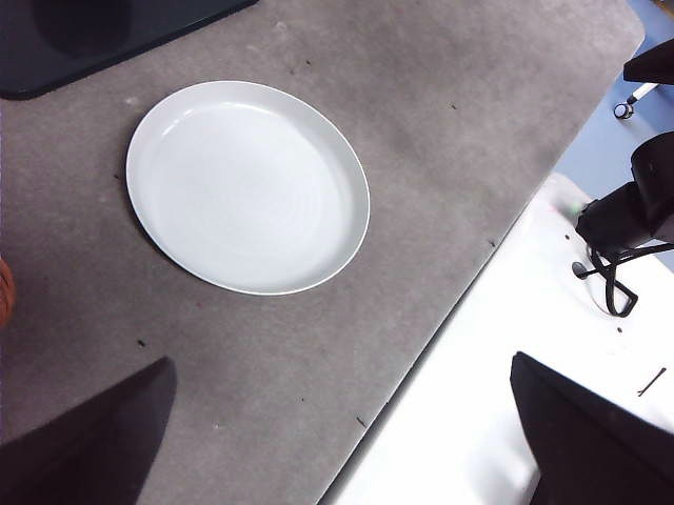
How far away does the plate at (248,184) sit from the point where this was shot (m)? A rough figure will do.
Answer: It's about 0.38 metres away.
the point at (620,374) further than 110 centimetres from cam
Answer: No
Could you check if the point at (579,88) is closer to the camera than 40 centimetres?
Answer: No
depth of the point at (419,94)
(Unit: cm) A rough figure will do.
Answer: It's about 51 centimetres away.
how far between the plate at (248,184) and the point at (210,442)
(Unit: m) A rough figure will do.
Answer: I get 0.19 metres.
